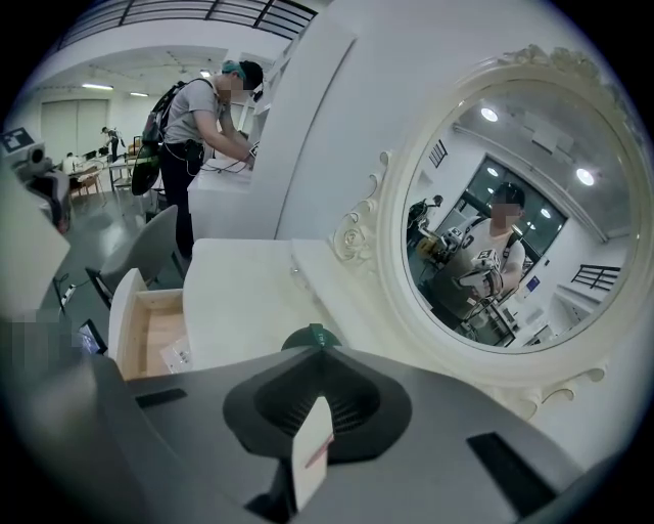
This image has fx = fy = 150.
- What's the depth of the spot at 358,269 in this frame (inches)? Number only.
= 16.3
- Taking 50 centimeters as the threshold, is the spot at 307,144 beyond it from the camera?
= yes
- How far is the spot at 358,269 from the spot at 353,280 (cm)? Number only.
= 3.5
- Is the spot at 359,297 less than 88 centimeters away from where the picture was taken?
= yes
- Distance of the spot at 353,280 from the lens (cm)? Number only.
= 42.3
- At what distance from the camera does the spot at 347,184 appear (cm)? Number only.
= 49.6
